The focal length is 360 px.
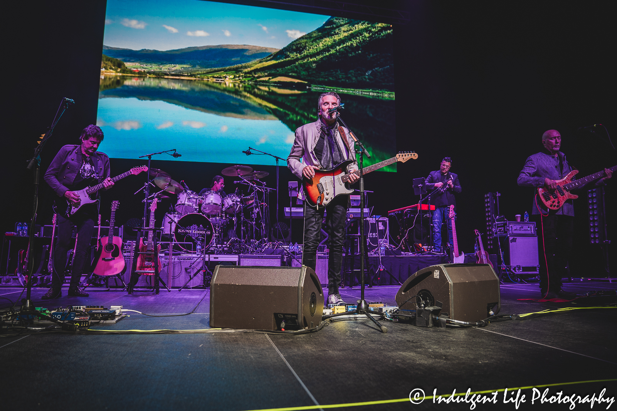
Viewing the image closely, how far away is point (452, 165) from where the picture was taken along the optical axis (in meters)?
9.48

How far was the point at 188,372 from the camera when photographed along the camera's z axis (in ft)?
4.76

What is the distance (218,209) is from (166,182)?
1.17 metres

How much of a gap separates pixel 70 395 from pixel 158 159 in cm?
805

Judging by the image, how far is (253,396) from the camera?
1.19 metres

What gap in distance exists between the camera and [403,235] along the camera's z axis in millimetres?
9062

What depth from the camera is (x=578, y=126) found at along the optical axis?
7191mm

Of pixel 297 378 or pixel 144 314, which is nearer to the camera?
pixel 297 378

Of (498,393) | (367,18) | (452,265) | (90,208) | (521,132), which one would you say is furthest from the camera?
(367,18)

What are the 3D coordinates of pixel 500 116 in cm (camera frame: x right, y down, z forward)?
(437, -203, 809)

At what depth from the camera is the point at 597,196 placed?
7062 mm

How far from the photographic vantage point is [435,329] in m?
2.37

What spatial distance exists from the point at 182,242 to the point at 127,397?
6.90 meters

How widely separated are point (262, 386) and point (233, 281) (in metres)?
1.09

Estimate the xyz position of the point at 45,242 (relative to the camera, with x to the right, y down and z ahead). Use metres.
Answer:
(-4.75, 0.66, 6.43)

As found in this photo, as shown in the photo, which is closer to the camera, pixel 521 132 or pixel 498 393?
pixel 498 393

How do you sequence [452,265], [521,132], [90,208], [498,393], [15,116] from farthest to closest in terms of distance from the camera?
[521,132], [15,116], [90,208], [452,265], [498,393]

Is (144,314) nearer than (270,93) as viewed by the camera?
Yes

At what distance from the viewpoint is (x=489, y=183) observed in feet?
28.7

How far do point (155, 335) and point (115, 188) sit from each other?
7.61m

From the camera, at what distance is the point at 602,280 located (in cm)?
647

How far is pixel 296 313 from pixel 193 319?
41.1 inches

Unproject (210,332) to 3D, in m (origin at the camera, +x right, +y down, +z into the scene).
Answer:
(-0.62, 0.81, 2.26)
